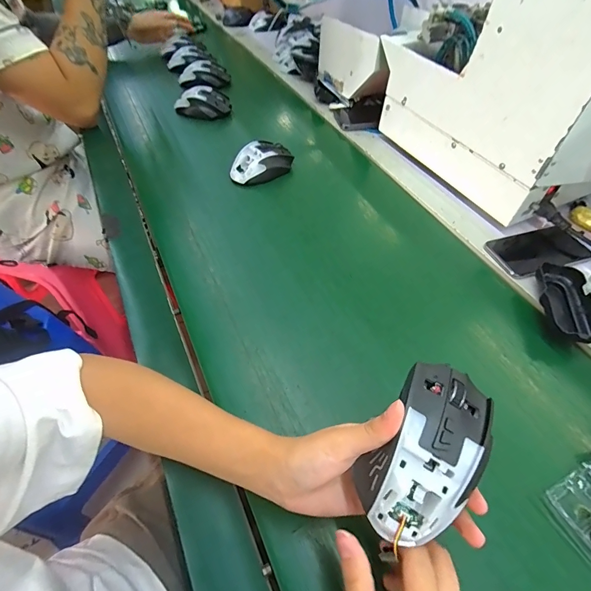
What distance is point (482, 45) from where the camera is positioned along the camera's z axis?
1.489ft

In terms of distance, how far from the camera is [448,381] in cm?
24.0

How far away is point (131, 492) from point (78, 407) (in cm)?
27.8

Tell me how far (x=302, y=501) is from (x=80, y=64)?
0.761 meters

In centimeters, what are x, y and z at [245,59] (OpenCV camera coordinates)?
(-15.1, -71.0, 104.9)

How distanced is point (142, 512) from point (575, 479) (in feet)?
1.637

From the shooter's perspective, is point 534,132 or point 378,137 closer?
point 534,132

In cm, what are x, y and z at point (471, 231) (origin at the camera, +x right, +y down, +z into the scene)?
(26.0, -9.5, 51.5)

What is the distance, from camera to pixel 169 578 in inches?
17.00

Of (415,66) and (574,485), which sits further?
(415,66)

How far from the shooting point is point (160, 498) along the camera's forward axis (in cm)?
47.7

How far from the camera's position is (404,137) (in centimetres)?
63.4

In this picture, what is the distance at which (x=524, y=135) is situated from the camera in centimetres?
45.0

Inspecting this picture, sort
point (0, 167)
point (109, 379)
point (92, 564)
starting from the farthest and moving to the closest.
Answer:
point (0, 167)
point (92, 564)
point (109, 379)

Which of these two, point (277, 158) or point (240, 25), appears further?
point (240, 25)

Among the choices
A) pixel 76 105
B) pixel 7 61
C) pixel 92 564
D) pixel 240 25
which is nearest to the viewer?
pixel 92 564

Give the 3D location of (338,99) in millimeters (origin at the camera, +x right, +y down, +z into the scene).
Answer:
(97, -438, 781)

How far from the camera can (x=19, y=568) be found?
269 mm

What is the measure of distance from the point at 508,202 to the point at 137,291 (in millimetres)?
522

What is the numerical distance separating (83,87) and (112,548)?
0.719 metres

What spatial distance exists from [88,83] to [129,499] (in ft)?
2.305

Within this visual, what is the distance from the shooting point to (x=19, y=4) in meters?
0.785

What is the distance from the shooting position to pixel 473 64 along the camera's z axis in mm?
472
